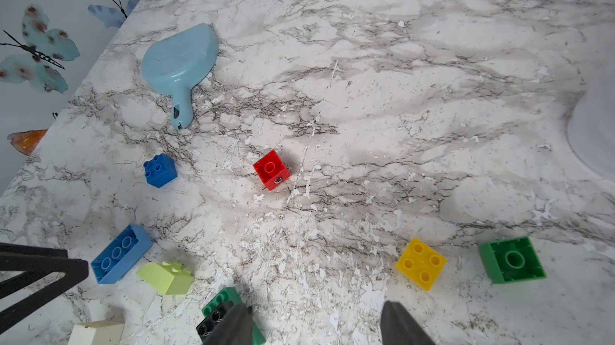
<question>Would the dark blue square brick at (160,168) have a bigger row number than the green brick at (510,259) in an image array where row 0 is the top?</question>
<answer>no</answer>
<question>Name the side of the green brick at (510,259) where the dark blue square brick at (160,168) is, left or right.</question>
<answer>left</answer>
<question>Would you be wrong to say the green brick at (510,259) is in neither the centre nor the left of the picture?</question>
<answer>no</answer>
